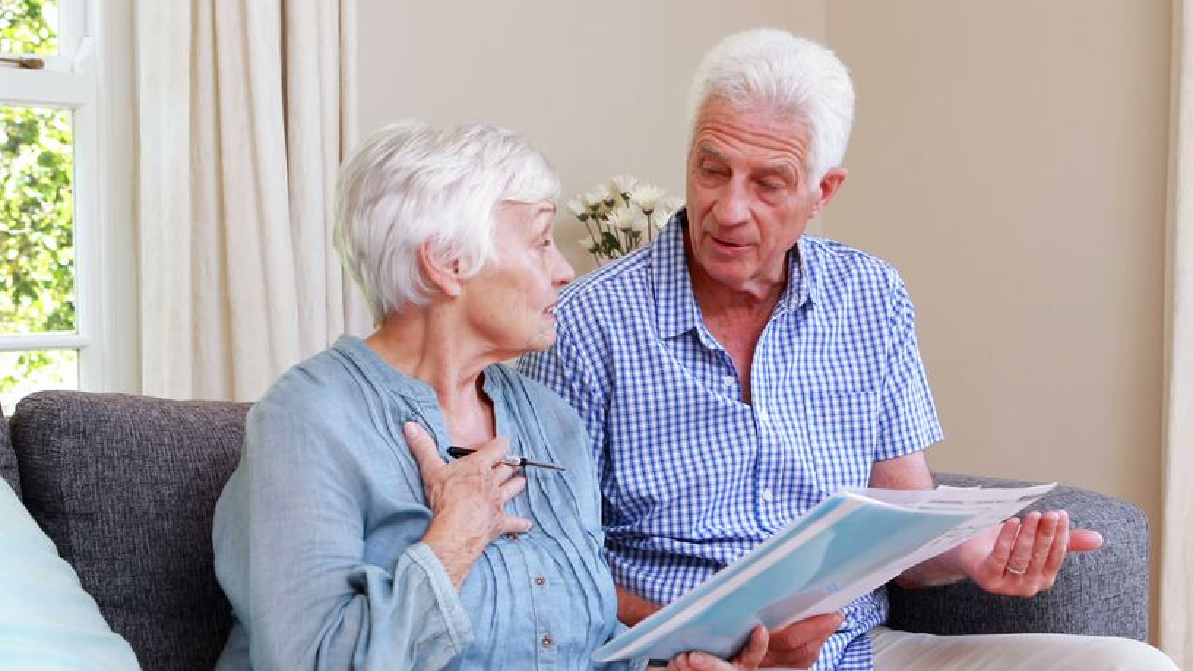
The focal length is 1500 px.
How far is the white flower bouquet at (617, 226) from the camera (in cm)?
327.0
